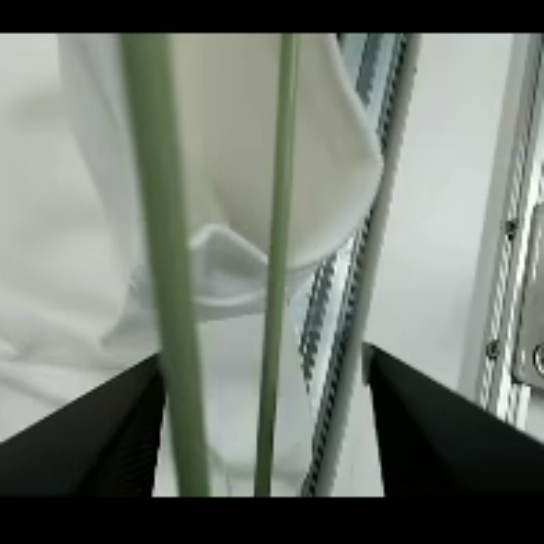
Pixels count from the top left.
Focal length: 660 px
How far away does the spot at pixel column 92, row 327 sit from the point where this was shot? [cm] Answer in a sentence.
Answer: The spot at pixel column 92, row 327 appears at a camera distance of 27.1 centimetres.
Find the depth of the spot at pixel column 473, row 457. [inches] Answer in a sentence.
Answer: The z-distance from the camera to the spot at pixel column 473, row 457 is 3.0 inches.
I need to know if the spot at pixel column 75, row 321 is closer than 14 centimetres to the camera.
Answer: No.
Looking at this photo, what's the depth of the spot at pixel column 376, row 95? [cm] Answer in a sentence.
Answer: The spot at pixel column 376, row 95 has a depth from the camera of 35.2 centimetres.
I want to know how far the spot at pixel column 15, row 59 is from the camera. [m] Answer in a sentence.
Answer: The camera sees the spot at pixel column 15, row 59 at a depth of 0.275 metres.
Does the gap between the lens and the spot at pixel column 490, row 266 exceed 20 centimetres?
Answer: Yes.
